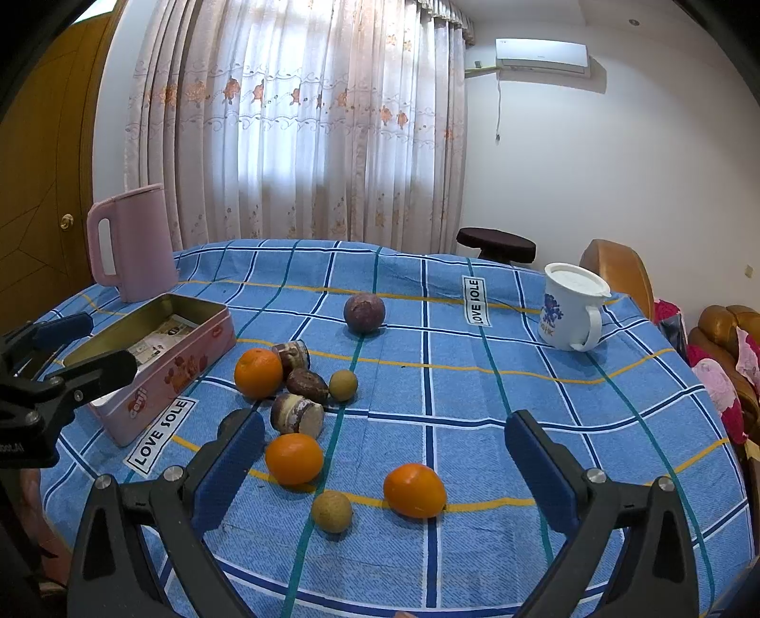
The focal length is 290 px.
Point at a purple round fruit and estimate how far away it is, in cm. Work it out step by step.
Location: (364, 313)
Endpoints: (343, 313), (385, 313)
Apparent size = 385 - 343 = 42 px
Actual size ≈ 5.0 cm
Depth = focal length * actual size / apparent size = 290 * 5.0 / 42 = 34.5 cm
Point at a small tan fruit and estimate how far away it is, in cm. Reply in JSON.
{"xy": [331, 511], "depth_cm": 14.3}
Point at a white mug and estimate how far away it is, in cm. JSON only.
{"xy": [570, 307], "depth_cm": 31.0}
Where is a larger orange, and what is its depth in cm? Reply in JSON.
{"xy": [258, 372], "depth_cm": 23.4}
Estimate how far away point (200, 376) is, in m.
0.26
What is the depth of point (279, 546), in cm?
13.1
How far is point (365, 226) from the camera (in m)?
1.68
